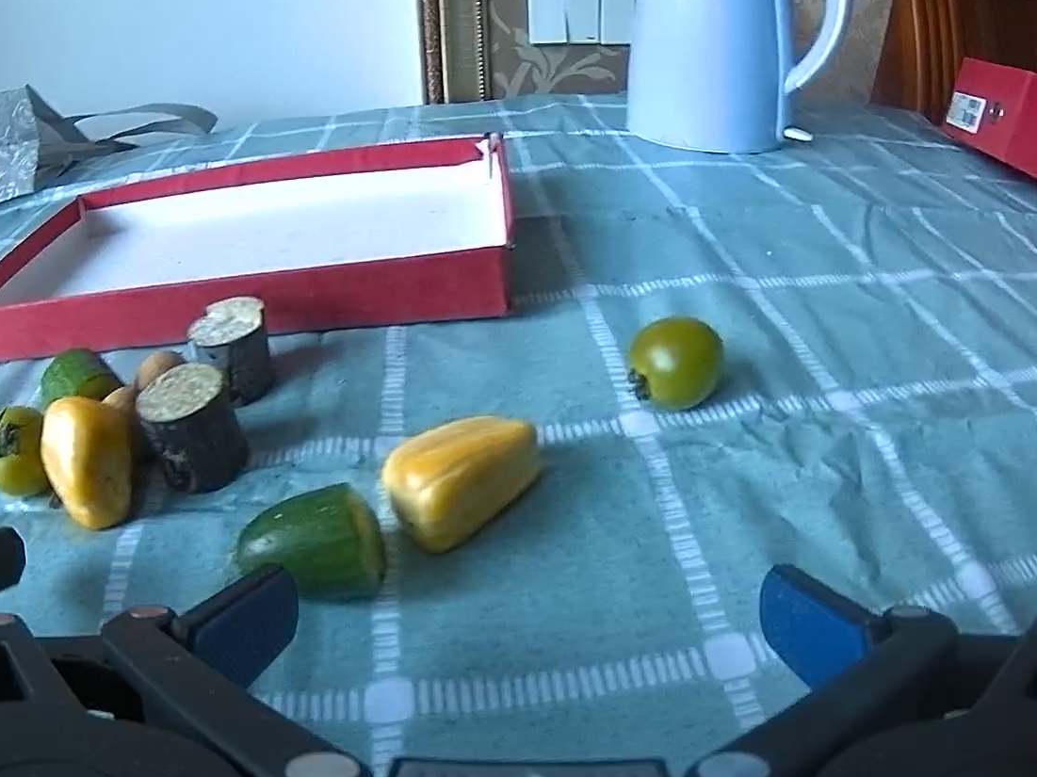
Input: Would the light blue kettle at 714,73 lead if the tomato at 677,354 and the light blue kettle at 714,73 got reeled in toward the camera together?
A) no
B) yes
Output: A
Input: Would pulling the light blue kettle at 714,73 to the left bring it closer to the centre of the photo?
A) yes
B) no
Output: A
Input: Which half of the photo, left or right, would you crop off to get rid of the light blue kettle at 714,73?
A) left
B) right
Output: B
